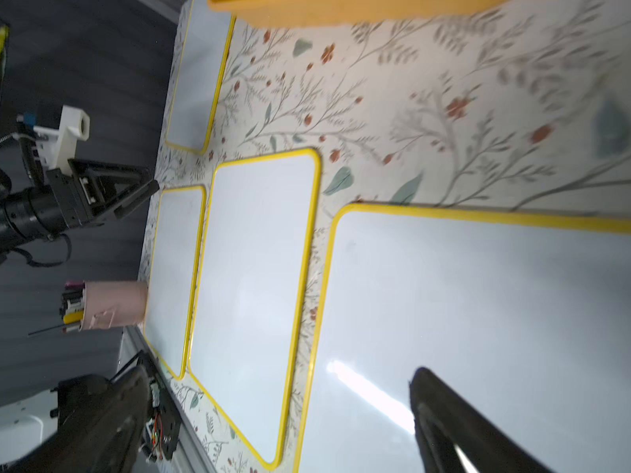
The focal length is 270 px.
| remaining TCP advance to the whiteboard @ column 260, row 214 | 230 millimetres. |
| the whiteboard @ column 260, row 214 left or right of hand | Left. |
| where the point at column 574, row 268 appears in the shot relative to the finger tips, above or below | Above. |
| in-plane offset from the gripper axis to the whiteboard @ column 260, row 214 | 28 millimetres left / 36 millimetres down. |
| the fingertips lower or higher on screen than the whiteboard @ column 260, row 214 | Lower. |
